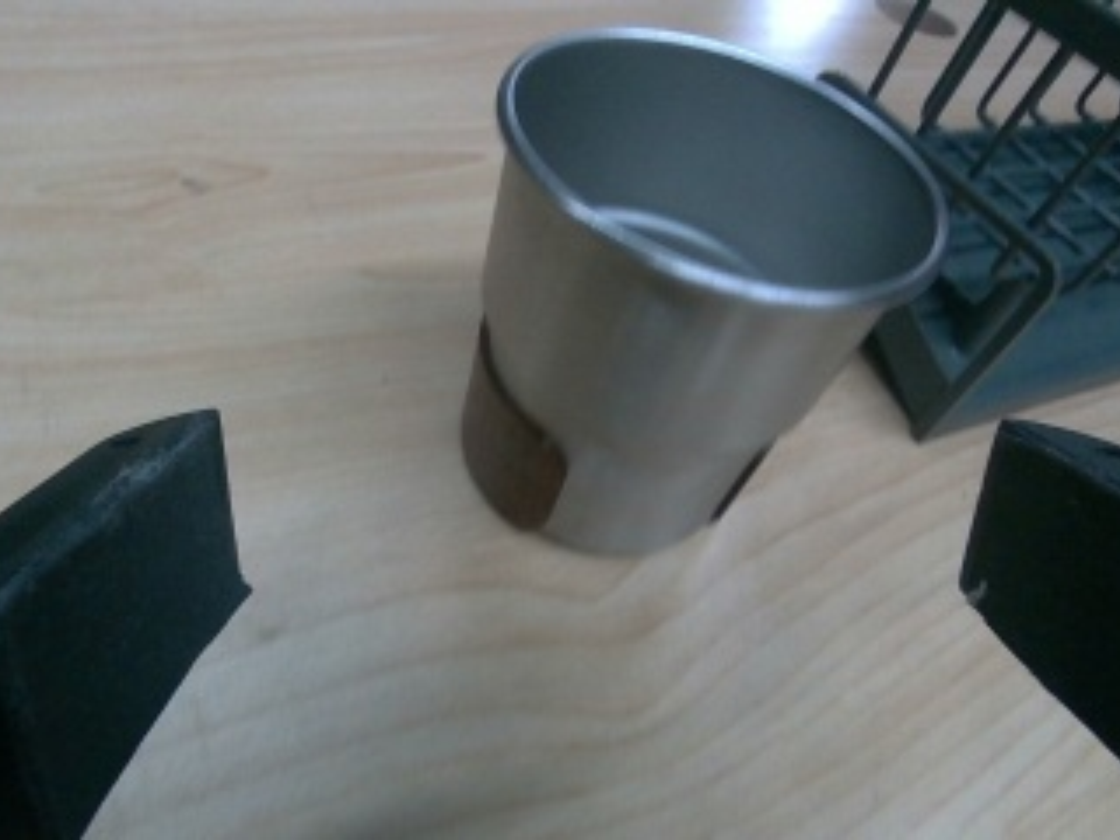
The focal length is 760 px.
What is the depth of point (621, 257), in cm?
10.6
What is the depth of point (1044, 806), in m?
0.154
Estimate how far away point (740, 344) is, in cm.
11.2
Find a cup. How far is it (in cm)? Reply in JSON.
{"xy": [698, 299], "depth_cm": 10.6}
